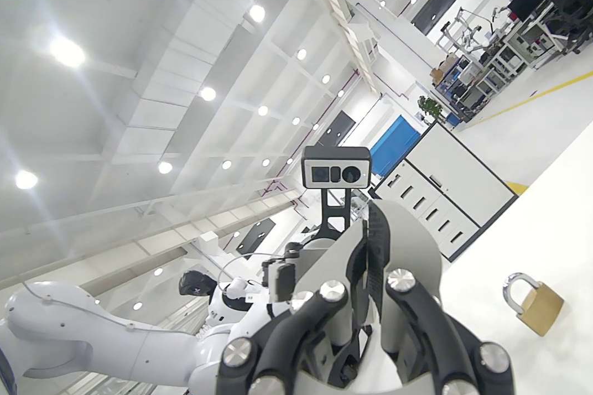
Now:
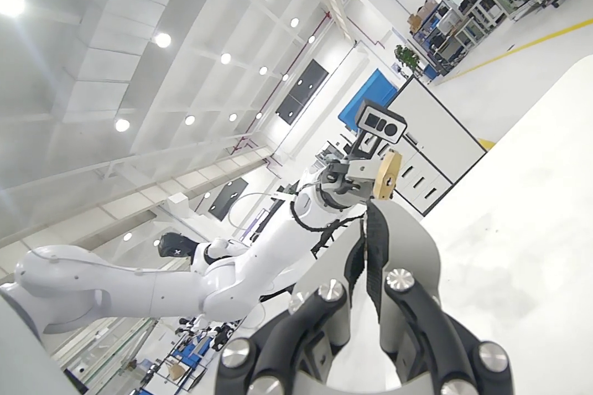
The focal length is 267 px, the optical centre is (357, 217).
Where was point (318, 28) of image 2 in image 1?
[347, 83]
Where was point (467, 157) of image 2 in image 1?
[495, 200]
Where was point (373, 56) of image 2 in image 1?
[398, 107]
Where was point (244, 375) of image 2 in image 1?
on the gripper
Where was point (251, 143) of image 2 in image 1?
[281, 186]
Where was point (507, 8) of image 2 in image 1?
[527, 58]
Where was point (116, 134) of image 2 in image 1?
[159, 175]
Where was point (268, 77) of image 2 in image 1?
[300, 126]
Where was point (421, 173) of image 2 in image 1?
[446, 217]
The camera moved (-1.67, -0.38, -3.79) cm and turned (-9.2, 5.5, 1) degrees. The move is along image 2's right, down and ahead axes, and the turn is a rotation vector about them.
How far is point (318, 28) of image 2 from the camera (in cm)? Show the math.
Same point in image 1: (347, 83)
Lens distortion: small
Corrected for the turn = (347, 83) rotated by (9.2, -5.5, -1) degrees = (316, 23)
Shift in y = 23 - 28 = -5 px, too small to triangulate
Depth by eye ≈ 581.5 cm
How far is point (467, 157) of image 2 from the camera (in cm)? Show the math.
Same point in image 1: (495, 200)
Lens distortion: small
Corrected for the turn = (495, 200) rotated by (9.2, -5.5, -1) degrees = (466, 156)
Shift in x = 466 - 467 = -1 px, too small to triangulate
Depth by eye ≈ 209.9 cm
